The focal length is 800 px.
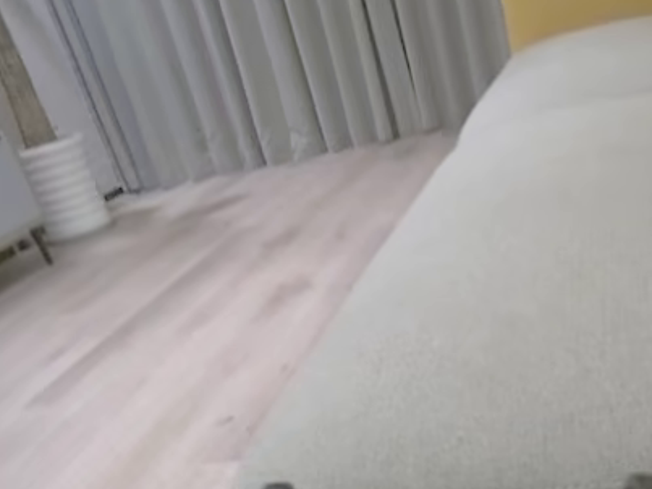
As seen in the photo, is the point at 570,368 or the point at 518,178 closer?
the point at 570,368

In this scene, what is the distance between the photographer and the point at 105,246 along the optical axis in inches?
124.39

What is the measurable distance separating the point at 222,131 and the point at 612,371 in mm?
3533

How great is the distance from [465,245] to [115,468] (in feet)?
2.82

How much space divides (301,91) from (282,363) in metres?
2.31

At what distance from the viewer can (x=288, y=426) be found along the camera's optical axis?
23.04 inches

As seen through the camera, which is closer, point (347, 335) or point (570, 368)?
point (570, 368)

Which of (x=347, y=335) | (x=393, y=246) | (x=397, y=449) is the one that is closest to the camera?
(x=397, y=449)

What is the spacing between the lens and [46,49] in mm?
3916

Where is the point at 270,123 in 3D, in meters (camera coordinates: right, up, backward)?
(-0.229, 0.513, -3.857)

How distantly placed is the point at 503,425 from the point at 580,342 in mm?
94

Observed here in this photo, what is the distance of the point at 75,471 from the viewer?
1424 mm

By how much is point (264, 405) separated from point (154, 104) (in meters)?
2.74

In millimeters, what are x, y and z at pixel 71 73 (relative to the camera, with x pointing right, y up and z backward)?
(-1110, 723, -4041)

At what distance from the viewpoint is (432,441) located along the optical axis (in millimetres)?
500

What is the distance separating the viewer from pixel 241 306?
2052 mm

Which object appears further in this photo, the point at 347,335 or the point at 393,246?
the point at 393,246

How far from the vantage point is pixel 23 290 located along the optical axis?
111.98 inches

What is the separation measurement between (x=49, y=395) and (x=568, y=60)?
1.41m

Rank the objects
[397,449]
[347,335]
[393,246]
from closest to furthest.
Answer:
[397,449], [347,335], [393,246]

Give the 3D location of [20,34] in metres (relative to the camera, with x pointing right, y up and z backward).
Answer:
(-1.214, 0.809, -3.722)

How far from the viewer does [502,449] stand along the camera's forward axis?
47.4 centimetres

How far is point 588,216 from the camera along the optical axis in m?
0.79
